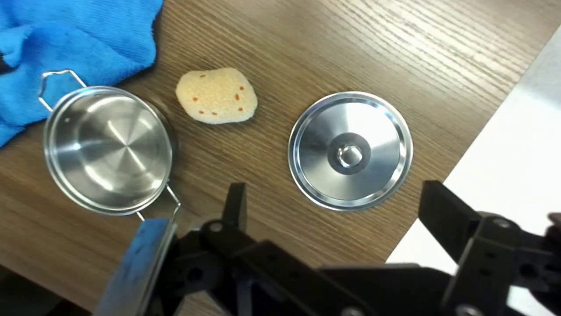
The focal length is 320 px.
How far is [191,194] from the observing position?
0.925ft

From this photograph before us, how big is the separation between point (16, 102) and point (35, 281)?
0.580ft

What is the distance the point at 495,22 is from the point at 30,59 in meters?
0.36

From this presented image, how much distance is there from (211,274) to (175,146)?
0.544 ft

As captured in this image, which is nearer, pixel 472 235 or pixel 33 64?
pixel 472 235

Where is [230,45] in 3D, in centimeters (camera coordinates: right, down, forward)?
(-4.0, -9.0, 25.4)

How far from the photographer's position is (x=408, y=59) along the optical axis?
252 millimetres

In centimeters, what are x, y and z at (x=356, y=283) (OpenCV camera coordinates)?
(2.1, 3.4, 8.9)

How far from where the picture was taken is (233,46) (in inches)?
10.00

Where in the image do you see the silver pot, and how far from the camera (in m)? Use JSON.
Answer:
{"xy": [105, 163], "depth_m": 0.267}

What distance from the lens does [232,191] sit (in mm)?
152

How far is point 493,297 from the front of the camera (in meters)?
0.07

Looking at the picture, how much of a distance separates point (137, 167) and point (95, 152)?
0.04 metres

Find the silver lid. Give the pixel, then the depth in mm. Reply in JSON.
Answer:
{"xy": [322, 175], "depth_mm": 271}

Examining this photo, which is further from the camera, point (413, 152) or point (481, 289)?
point (413, 152)

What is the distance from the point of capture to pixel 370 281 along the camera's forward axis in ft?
0.30

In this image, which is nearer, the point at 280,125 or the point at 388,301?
the point at 388,301

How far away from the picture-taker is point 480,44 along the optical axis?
0.816ft

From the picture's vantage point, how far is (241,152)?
0.886 ft
